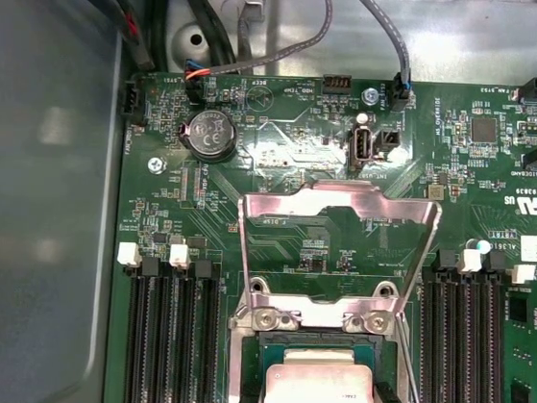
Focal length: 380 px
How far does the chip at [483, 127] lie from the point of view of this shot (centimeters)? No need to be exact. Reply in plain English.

Measured from the camera, the chip at [483, 127] is 17 centimeters away.

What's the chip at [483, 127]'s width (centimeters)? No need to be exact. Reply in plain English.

Side to side, the width of the chip at [483, 127] is about 1 centimeter.

